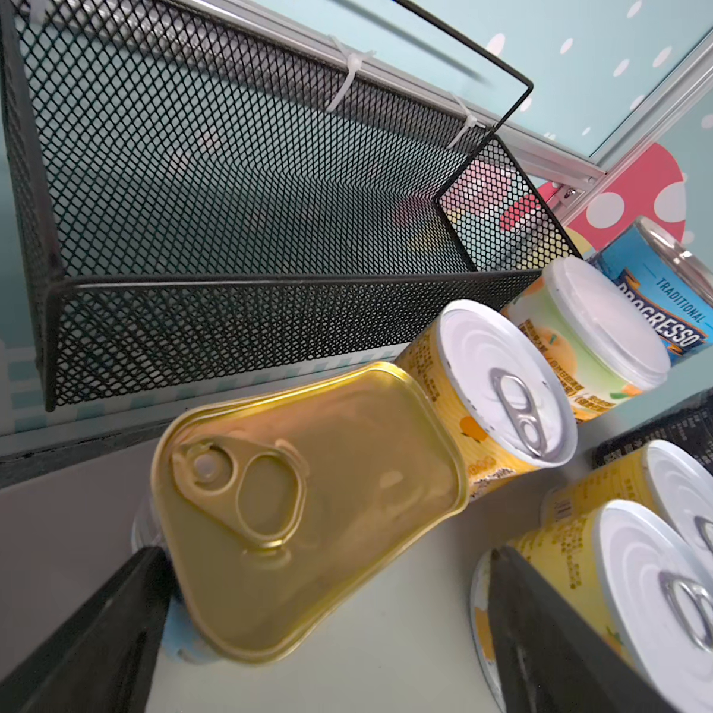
How far away along the pointing direction is the SPAM tin near (333, 470) from the gripper fingertips? Use millimeters. No need to be exact. Just the number.
26
The yellow tin near (505, 382): still ahead of the fingertips after they advance 33 millimetres in the direction they face?
Yes.
To center the SPAM tin near (333, 470) on the gripper's axis, what sideways and vertical motion is required? Use millimeters. No need to be exact. Just the number. Use signs: + is right and down.
+4, -5
How far is the yellow tin near (505, 382) laterally from where the fingertips are? Use millimeters. No need to be exact. Just the number. Positive means right.
+77
